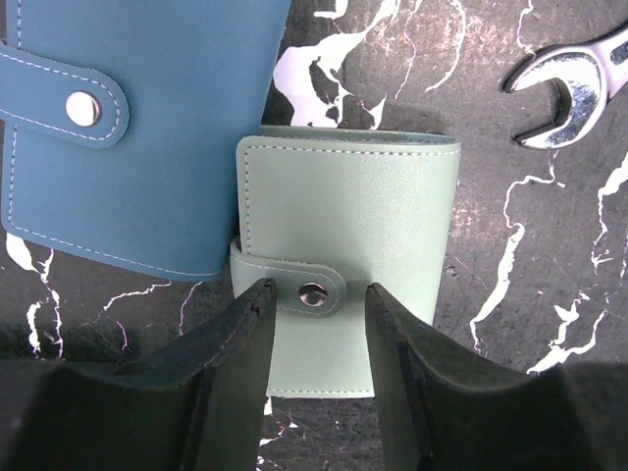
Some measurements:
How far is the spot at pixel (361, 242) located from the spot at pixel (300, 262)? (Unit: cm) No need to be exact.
2
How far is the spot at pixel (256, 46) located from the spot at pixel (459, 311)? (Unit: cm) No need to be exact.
14
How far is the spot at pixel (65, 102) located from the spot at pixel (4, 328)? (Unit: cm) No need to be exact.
12
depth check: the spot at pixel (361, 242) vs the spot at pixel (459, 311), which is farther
spot at pixel (459, 311)
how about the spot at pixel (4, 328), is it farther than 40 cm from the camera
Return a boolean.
false
